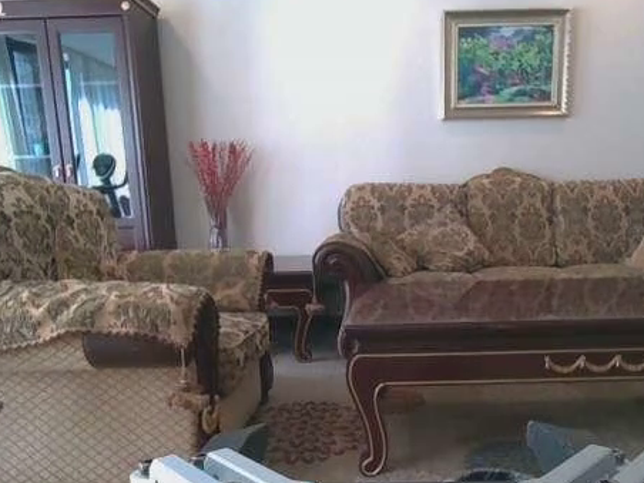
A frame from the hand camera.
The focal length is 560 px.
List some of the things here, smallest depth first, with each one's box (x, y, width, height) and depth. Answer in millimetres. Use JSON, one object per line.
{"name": "patterned cushion", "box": [218, 312, 51, 84], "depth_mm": 1892}
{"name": "patterned cushion", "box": [54, 185, 64, 96], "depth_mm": 2063}
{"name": "patterned cushion", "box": [111, 249, 158, 63], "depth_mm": 2301}
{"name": "wooden side table", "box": [265, 255, 58, 107], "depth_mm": 2969}
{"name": "patterned cushion", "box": [353, 232, 66, 46], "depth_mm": 2988}
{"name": "patterned cushion", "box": [398, 219, 92, 53], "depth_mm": 3201}
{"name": "patterned cushion", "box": [339, 184, 127, 53], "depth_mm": 3395}
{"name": "patterned cushion", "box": [464, 168, 92, 98], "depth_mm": 3405}
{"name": "framed landscape painting", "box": [443, 9, 128, 109], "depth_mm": 3518}

